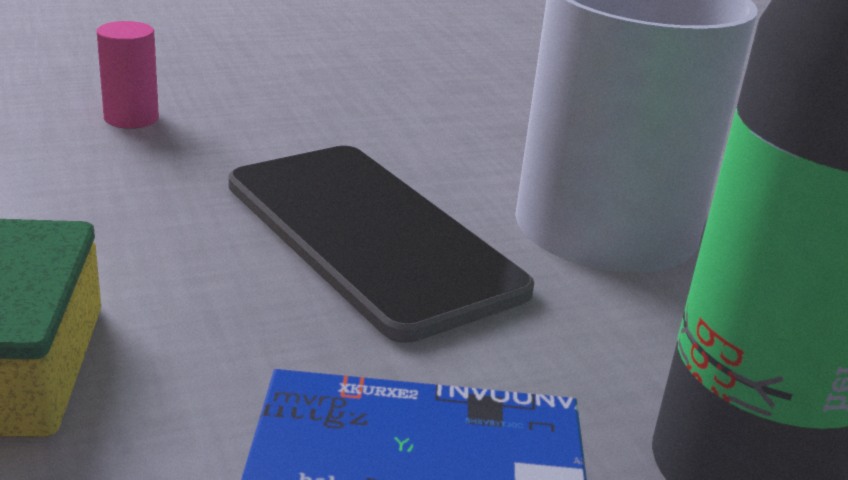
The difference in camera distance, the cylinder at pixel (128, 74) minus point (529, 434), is 10.2 in.
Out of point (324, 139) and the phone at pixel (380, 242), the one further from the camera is point (324, 139).
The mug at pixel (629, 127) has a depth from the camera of 15.1 in.
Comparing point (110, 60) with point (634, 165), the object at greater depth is point (110, 60).
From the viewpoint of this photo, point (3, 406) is 11.6 in away.
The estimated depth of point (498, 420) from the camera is 8.9 in.
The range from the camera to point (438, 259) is 15.6 in.
